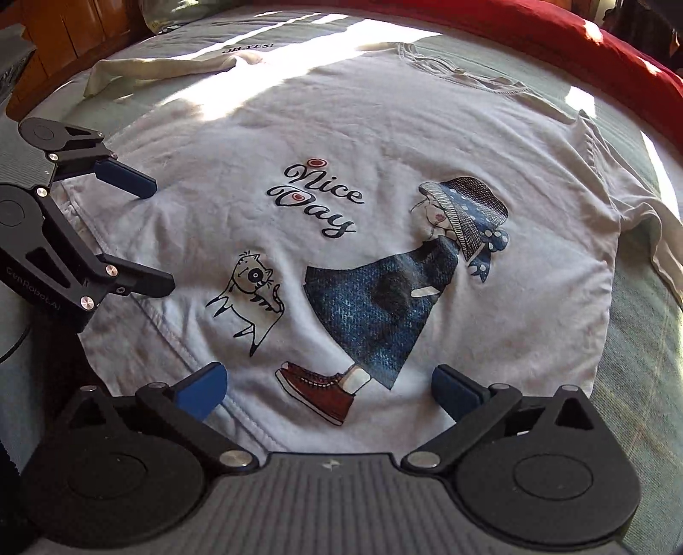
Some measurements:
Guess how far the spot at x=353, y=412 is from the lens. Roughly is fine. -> The camera is separated from the spot at x=353, y=412 by 5 in.
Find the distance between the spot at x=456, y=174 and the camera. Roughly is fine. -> The depth of the spot at x=456, y=174 is 8 in.
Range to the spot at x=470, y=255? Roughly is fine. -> Relative to the camera, the spot at x=470, y=255 sits at a depth of 7 in.
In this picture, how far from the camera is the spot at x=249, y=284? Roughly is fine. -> The depth of the spot at x=249, y=284 is 7 in.
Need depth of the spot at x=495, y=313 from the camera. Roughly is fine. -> The range from the camera to the spot at x=495, y=313 is 6 in.
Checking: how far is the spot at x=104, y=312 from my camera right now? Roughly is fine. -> The distance from the camera to the spot at x=104, y=312 comes out to 7 in.
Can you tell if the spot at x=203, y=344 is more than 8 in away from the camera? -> No.
